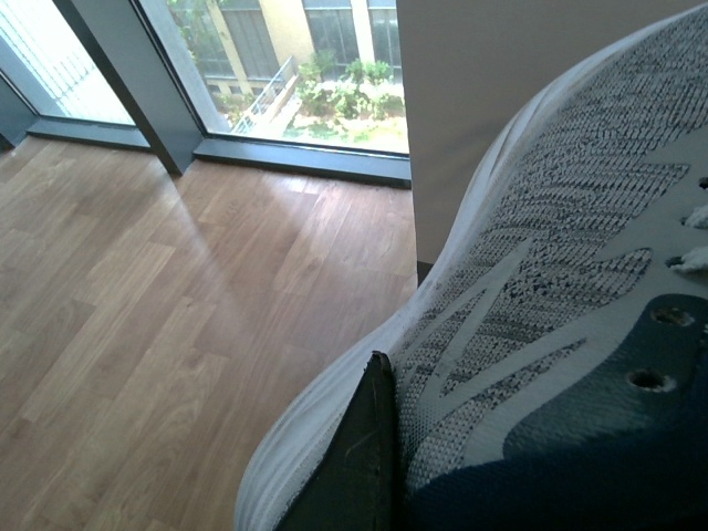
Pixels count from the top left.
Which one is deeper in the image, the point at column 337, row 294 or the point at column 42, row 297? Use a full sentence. Of the point at column 42, row 297 and the point at column 337, row 294, the one farther from the camera is the point at column 42, row 297.
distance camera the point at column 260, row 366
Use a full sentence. The point at column 260, row 366 sits 103.7 cm from the camera.
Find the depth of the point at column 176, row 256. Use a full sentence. Relative to the camera, the point at column 176, row 256 sits at a depth of 132.9 cm.
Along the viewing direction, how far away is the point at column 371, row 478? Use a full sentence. The z-distance from the camera to the point at column 371, row 478 is 6.3 cm.
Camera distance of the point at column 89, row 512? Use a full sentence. Relative to the camera, the point at column 89, row 512 sits at a depth of 90.7 cm.
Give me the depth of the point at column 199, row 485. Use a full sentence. The camera is separated from the point at column 199, row 485 by 89.8 cm.
